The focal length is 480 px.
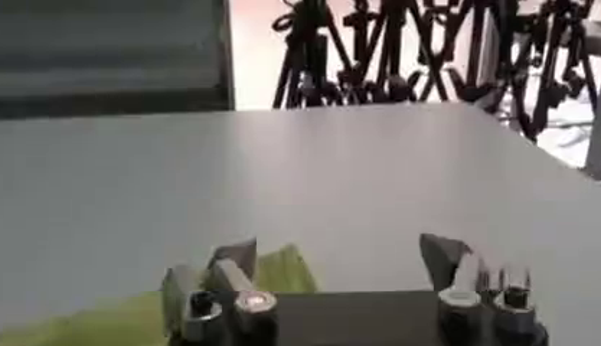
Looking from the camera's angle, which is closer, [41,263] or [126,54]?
[41,263]

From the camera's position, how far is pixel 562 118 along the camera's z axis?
2067 millimetres

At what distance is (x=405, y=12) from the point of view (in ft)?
4.419

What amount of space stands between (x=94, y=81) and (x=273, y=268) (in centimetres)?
98.6

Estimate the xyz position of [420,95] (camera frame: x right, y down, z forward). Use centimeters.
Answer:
(41.1, -26.5, 160.6)

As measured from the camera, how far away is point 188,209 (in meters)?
0.423

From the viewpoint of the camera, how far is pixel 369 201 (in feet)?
1.426

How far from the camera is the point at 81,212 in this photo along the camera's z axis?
422 mm

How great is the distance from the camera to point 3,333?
0.945 ft

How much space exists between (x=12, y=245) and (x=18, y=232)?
20mm

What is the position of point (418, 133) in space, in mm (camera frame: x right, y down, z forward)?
(150, -50, 595)

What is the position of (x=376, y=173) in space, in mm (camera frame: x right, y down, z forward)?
(79, 0, 488)

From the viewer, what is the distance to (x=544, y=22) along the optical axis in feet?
4.680

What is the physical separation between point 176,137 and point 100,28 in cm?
102.6

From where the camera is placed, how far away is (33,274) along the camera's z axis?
0.344 meters

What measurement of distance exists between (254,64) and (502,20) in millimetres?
799

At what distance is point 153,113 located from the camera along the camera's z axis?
1.498 m

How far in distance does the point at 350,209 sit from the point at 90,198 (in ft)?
0.777

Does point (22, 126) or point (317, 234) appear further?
point (22, 126)

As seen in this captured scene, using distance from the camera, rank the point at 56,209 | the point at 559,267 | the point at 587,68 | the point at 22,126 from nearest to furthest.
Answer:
the point at 559,267, the point at 56,209, the point at 22,126, the point at 587,68

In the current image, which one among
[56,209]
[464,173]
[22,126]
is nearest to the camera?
[56,209]

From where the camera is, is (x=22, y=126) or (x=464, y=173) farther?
(x=22, y=126)

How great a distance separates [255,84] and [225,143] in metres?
1.091
